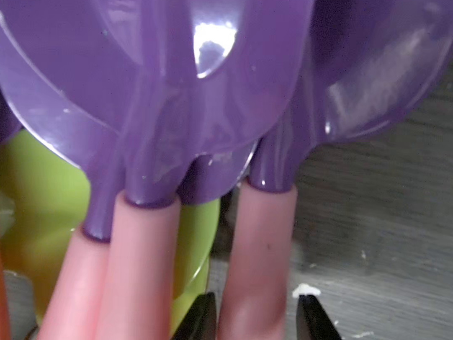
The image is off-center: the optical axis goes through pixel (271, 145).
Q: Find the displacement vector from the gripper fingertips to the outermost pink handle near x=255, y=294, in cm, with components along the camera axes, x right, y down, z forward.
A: (-0.3, -1.2, -1.5)
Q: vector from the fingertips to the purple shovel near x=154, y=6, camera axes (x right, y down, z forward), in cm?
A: (-2.3, -7.8, -3.5)
